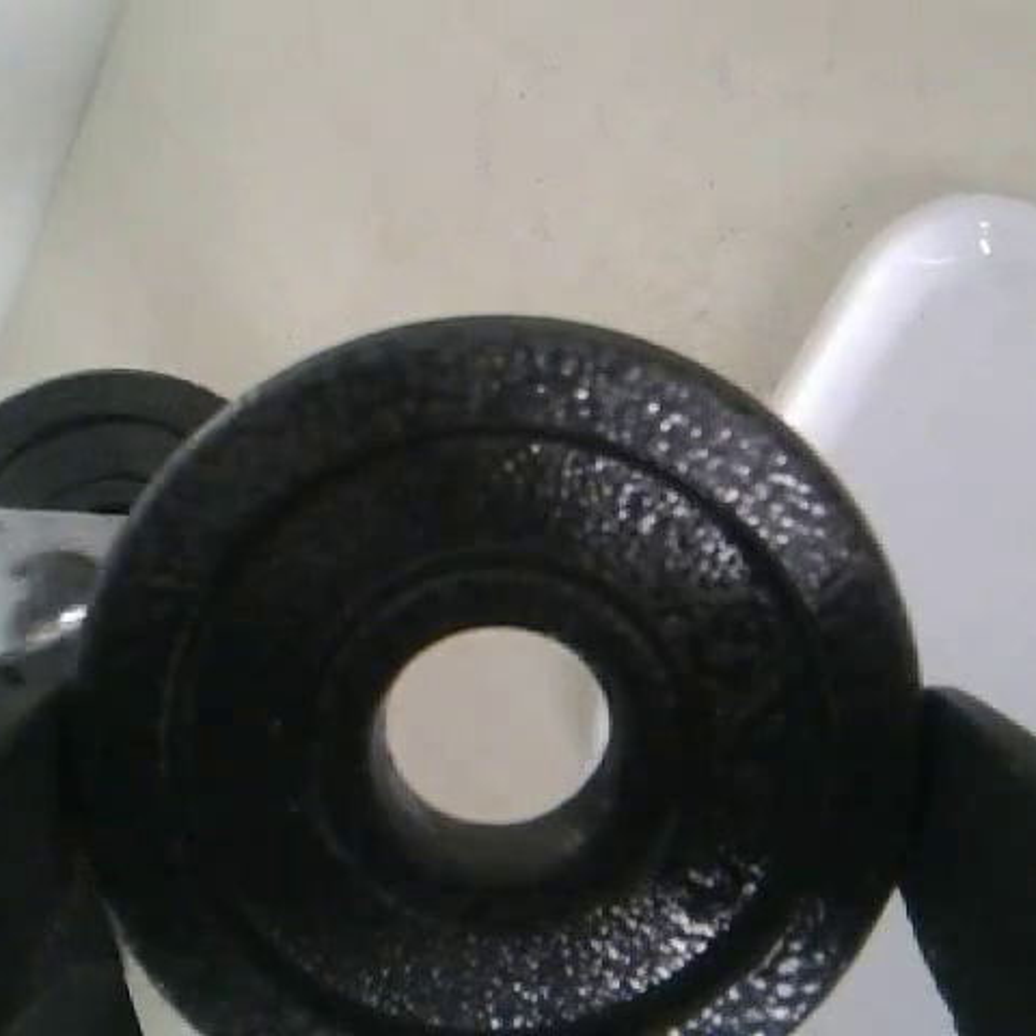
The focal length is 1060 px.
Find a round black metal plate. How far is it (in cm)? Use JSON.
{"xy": [568, 484], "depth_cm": 9.0}
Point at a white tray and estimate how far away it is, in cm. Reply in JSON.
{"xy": [996, 376], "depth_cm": 26.3}
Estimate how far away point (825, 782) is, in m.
0.09
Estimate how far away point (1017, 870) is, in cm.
7.8
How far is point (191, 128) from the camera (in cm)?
65.8
